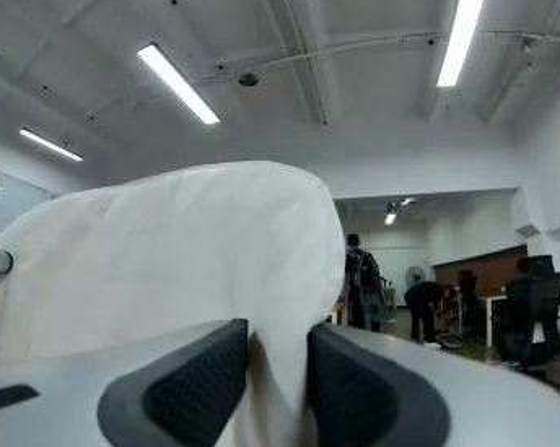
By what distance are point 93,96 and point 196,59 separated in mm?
2201

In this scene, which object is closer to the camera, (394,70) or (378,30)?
(378,30)

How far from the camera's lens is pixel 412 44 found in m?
2.052

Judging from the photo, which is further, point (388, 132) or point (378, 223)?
point (378, 223)

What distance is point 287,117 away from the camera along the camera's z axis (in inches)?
142.26

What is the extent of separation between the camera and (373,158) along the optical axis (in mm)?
3130

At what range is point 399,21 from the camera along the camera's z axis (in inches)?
72.87

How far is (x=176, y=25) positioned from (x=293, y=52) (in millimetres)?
1337

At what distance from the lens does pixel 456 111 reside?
282.9 centimetres

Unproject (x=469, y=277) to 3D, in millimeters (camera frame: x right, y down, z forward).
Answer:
(3022, 902, 3386)

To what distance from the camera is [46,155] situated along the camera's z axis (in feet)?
12.500

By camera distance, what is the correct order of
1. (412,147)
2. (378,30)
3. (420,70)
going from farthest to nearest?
(412,147)
(420,70)
(378,30)

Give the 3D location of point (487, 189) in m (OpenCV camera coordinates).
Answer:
(2.625, -0.386, 2.576)

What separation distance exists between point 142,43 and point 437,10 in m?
3.298

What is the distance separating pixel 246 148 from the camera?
12.377 feet

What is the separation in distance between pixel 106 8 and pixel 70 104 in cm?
237.6

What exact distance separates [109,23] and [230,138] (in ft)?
7.952

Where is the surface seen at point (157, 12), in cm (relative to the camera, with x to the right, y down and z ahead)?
(-128.6, -219.9, 187.8)

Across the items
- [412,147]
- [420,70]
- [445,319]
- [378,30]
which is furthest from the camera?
[445,319]

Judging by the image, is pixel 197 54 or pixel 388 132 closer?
pixel 197 54

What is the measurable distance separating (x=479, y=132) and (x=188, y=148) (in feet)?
15.192

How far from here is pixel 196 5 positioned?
74.05 inches

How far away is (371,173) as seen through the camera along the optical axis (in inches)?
122.09
